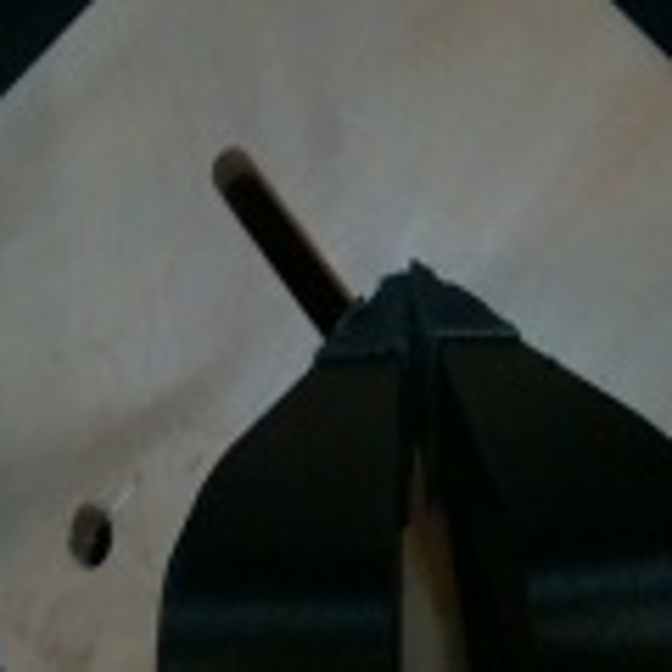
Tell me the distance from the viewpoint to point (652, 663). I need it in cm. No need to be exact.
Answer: 7 cm
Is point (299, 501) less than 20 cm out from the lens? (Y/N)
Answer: Y
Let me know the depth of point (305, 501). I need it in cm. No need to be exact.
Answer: 8 cm
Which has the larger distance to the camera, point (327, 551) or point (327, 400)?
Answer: point (327, 400)
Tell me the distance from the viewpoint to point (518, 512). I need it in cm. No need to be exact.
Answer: 8 cm
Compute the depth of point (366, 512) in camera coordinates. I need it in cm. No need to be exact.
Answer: 8 cm
